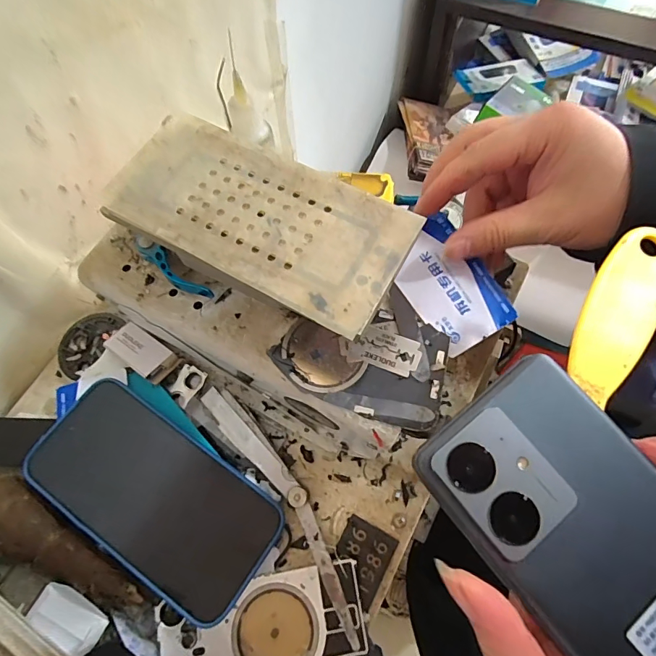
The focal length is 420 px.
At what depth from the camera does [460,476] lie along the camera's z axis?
0.547 ft

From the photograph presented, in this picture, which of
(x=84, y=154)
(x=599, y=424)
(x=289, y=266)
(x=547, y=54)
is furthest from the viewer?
(x=547, y=54)

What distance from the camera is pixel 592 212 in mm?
224

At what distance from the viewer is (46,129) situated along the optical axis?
325 mm

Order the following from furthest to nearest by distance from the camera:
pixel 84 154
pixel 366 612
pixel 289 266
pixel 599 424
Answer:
1. pixel 84 154
2. pixel 366 612
3. pixel 289 266
4. pixel 599 424

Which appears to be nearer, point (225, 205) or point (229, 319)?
point (225, 205)

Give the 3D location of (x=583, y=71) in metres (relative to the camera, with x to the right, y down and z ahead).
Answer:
(0.617, -0.619, 1.024)

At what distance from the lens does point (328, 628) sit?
0.860 ft

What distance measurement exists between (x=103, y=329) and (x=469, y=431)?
0.994 feet

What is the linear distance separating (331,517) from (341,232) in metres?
0.192

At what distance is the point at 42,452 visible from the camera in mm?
281

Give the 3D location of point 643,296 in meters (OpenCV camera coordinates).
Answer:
(0.142, -0.014, 0.191)

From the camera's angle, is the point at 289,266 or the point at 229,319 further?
the point at 229,319

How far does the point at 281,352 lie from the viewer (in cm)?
25.6

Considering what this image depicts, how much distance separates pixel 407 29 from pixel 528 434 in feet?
3.269

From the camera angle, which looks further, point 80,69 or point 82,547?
point 80,69

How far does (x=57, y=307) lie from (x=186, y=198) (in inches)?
9.48

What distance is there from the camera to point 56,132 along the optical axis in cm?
33.3

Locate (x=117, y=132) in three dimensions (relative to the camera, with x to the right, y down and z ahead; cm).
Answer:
(-18.6, -17.2, 37.5)

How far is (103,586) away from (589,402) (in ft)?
0.957

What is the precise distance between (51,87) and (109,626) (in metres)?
0.374

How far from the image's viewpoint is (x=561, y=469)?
168mm

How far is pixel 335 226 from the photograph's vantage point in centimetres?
22.7
